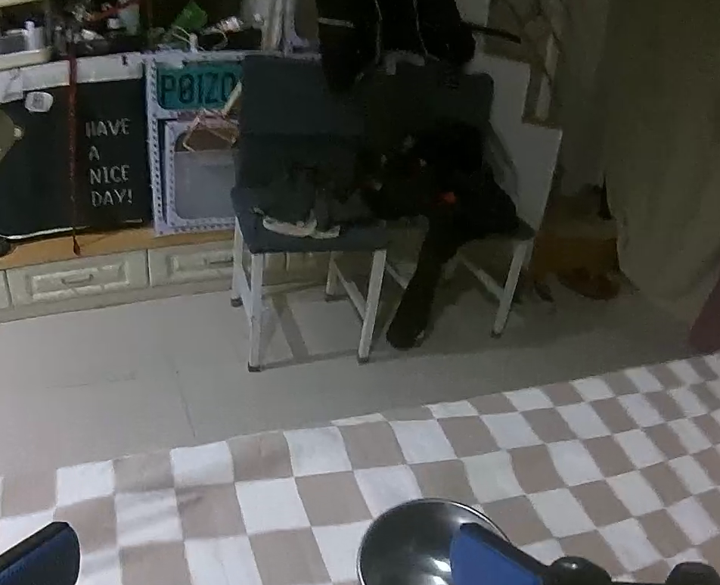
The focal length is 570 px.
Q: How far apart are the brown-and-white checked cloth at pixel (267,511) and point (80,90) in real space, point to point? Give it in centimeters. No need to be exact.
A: 155
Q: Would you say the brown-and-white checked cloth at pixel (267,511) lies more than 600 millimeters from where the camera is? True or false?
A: false
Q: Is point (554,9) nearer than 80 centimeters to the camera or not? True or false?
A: false
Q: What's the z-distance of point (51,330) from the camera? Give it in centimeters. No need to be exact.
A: 161
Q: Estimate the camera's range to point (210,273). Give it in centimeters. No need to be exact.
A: 185
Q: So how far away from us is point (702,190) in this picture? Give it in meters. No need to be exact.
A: 2.18
